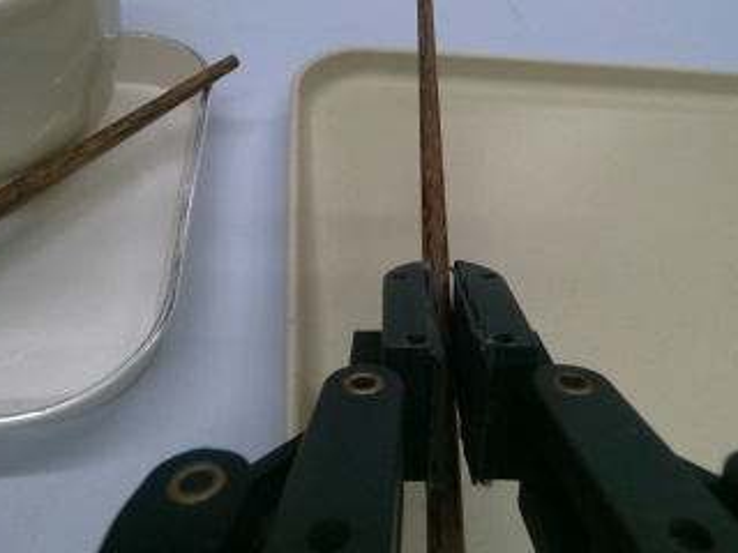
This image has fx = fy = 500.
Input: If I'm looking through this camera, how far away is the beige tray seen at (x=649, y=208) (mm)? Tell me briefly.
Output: The depth of the beige tray seen at (x=649, y=208) is 187 mm.
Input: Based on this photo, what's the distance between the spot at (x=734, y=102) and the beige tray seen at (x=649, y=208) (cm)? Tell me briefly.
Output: Straight-line distance, the spot at (x=734, y=102) to the beige tray seen at (x=649, y=208): 11.1 cm.
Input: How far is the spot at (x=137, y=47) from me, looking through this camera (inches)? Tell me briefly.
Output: The spot at (x=137, y=47) lies at roughly 7.5 in from the camera.
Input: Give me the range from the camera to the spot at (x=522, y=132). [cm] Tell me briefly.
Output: Relative to the camera, the spot at (x=522, y=132) sits at a depth of 20.7 cm.
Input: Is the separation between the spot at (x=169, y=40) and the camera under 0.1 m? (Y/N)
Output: N.
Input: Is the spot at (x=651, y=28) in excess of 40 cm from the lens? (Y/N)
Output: N.
